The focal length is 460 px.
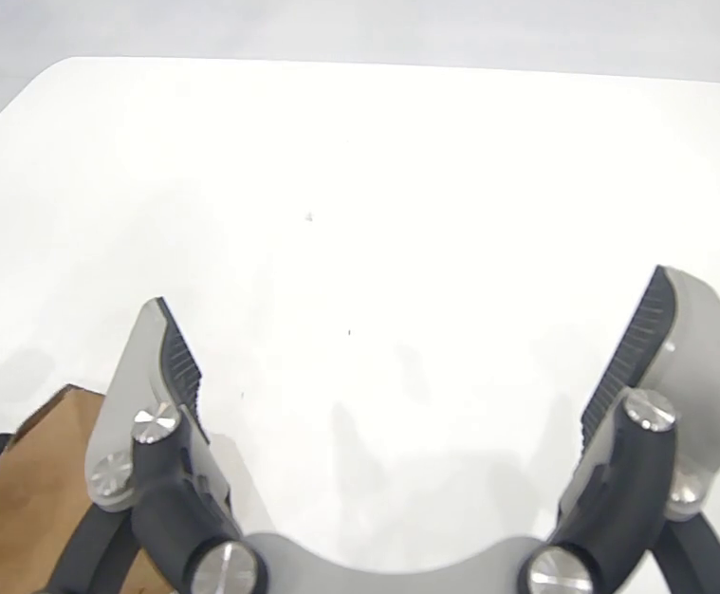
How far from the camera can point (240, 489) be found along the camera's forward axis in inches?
10.48

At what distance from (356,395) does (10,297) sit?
0.335 meters

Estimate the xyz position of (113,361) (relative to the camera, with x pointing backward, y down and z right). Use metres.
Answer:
(-0.335, 0.047, -0.174)

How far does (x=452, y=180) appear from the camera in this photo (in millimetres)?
333

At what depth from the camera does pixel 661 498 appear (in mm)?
62

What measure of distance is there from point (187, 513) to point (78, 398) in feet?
0.621

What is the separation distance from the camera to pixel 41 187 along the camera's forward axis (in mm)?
475

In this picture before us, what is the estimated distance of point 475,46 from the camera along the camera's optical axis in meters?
1.477

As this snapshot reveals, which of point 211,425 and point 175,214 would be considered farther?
point 175,214

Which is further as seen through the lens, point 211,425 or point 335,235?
point 335,235

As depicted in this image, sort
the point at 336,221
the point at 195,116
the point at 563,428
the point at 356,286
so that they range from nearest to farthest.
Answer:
the point at 563,428
the point at 356,286
the point at 336,221
the point at 195,116

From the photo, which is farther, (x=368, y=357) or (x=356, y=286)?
(x=356, y=286)

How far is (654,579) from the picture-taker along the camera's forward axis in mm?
195

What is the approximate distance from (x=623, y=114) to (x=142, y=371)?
0.365 m

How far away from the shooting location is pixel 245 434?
28.2 centimetres

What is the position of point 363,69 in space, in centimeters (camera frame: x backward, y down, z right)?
(-42.6, -21.8, 0.9)

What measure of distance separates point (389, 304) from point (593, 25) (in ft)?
5.188

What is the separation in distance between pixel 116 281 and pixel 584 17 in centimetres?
167.3

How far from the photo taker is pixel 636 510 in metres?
0.062

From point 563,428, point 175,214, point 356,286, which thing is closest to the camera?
point 563,428

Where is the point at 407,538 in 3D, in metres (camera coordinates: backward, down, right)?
(-0.231, 0.122, 0.026)

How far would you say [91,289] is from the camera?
0.379 metres

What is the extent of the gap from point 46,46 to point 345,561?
3217 millimetres
